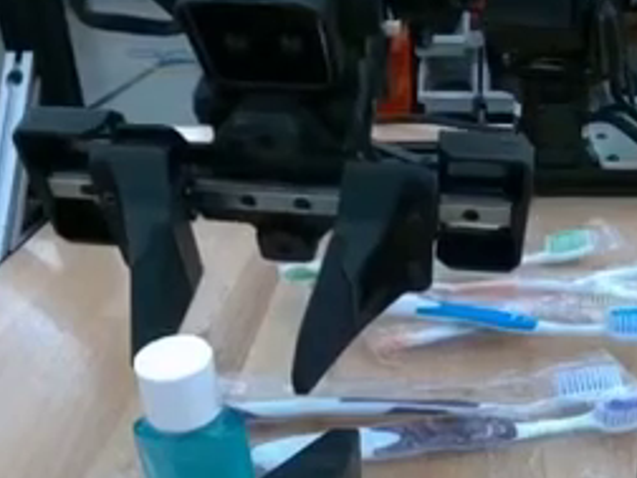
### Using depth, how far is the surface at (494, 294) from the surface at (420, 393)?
8.0 cm.

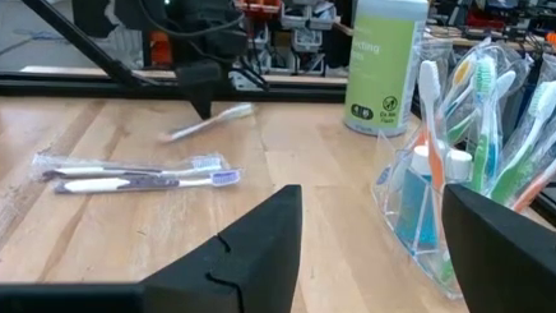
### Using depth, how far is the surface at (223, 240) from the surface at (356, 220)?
36.8 cm.

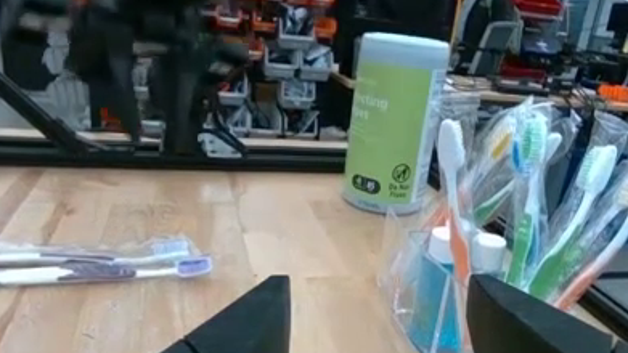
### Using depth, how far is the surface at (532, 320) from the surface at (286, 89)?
243.4 cm.

